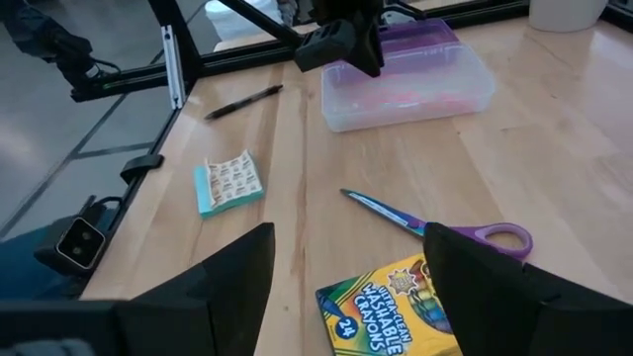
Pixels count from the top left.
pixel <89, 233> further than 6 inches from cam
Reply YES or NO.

YES.

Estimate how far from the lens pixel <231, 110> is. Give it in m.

It's 0.527 metres away.

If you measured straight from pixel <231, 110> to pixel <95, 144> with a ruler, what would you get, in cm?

About 220.2 centimetres apart.

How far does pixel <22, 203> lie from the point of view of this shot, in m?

Approximately 1.891 metres.

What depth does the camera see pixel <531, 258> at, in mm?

261 millimetres.

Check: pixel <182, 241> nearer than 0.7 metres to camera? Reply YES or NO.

YES.

